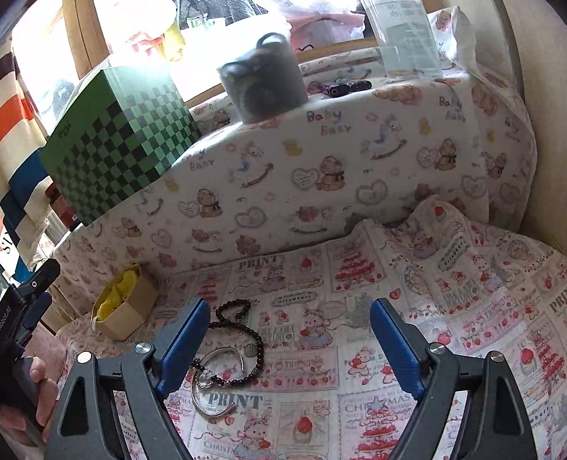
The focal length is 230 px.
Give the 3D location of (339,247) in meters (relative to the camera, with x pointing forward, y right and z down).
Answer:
(0.246, 0.061, 0.019)

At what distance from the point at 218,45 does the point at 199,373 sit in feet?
2.548

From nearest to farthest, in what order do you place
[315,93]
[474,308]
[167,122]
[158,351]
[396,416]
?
[158,351]
[396,416]
[474,308]
[167,122]
[315,93]

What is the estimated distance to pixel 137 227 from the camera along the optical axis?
0.267 metres

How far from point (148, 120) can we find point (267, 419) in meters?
0.284

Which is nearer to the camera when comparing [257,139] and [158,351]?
[158,351]

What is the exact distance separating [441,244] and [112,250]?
1.448 ft

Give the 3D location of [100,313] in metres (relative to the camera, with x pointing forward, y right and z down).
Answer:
(0.226, -0.250, 0.110)

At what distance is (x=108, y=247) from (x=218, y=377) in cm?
27.6

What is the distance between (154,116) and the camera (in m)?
0.198

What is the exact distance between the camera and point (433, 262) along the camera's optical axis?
18.5cm

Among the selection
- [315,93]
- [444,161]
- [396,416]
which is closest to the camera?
[396,416]

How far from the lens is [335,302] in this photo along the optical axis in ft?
0.618

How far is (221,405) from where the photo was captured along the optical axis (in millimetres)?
143

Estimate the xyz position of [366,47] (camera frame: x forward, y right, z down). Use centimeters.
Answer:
(23.7, 11.4, -26.1)

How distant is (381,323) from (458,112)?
214 mm

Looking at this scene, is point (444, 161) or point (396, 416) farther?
point (444, 161)

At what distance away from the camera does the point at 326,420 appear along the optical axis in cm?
11.3

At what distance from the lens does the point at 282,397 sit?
5.43 inches

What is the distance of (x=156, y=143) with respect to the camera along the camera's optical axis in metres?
0.199

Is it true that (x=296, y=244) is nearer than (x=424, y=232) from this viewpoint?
No

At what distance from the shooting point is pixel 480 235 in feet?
0.549

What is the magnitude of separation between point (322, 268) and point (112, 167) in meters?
0.247
